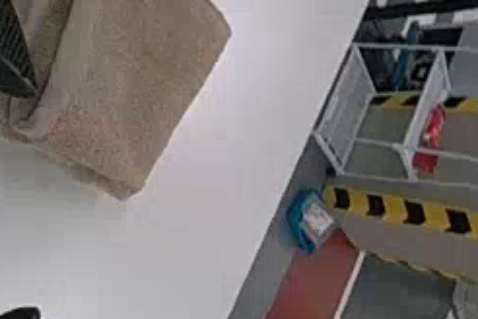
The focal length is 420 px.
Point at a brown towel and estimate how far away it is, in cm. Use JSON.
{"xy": [144, 37], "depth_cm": 29.9}
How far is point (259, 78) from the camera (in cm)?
46.5
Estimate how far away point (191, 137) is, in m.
0.407
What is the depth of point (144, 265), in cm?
39.4
